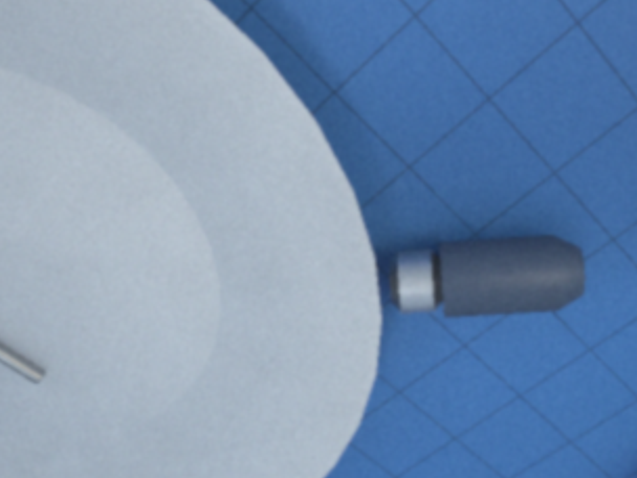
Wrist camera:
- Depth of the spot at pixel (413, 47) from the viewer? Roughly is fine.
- 7 inches
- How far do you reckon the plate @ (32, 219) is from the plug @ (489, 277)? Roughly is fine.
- 5 inches
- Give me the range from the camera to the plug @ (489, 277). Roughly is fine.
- 8 inches
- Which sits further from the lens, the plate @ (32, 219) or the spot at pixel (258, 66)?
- the plate @ (32, 219)
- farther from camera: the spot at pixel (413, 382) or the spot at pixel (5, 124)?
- the spot at pixel (413, 382)
